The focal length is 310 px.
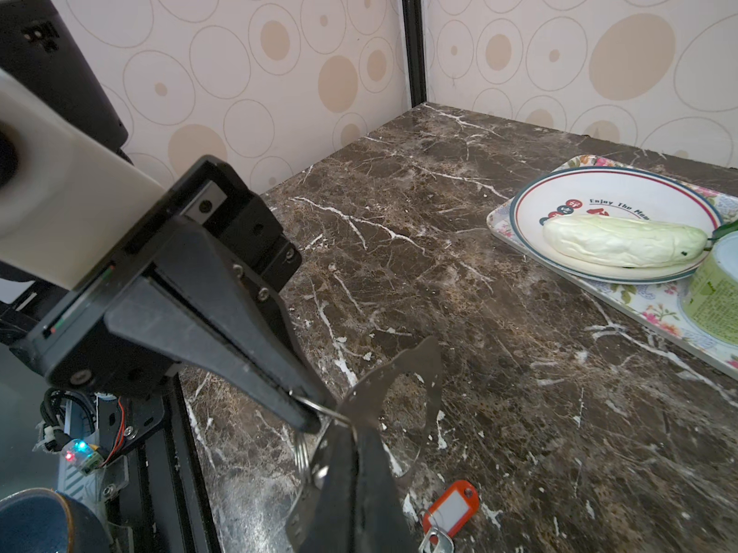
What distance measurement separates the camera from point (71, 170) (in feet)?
0.28

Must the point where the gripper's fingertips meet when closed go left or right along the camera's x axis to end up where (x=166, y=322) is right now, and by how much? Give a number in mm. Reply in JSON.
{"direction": "left", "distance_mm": 65}

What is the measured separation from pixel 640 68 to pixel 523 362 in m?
0.48

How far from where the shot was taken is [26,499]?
23.6 cm

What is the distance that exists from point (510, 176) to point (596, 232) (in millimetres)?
207

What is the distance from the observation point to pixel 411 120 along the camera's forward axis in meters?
0.72

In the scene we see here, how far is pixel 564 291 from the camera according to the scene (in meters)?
0.34

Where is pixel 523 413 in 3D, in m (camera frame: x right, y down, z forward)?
(0.134, 0.111, 0.275)

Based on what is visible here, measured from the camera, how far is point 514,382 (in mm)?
294

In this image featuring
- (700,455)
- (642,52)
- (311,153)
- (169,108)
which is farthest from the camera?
(311,153)

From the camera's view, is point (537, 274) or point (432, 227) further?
point (432, 227)

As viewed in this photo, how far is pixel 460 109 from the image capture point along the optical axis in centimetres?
70.6

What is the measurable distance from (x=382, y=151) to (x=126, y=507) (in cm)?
63.2

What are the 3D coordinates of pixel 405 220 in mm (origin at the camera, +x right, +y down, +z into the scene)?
(56, -81, 481)

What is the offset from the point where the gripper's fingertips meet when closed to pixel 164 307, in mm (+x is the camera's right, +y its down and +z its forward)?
(-67, -39, 10)

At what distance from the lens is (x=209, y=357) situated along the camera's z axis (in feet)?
0.34

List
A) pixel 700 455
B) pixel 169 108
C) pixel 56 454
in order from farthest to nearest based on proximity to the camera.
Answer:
pixel 169 108 > pixel 56 454 > pixel 700 455

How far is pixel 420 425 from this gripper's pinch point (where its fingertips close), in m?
0.21

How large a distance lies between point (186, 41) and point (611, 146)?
71.0cm

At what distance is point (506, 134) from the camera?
59.1cm

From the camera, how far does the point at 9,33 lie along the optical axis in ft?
0.36

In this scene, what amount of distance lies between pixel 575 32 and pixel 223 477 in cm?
75.3

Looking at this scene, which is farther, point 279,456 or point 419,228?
point 419,228

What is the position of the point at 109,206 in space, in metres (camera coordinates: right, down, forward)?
(-0.089, -0.023, 0.103)

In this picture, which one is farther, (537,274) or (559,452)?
(537,274)

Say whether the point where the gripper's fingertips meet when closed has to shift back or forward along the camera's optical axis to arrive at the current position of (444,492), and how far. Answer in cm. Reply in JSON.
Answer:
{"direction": "forward", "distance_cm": 15.4}

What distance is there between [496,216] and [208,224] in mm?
376
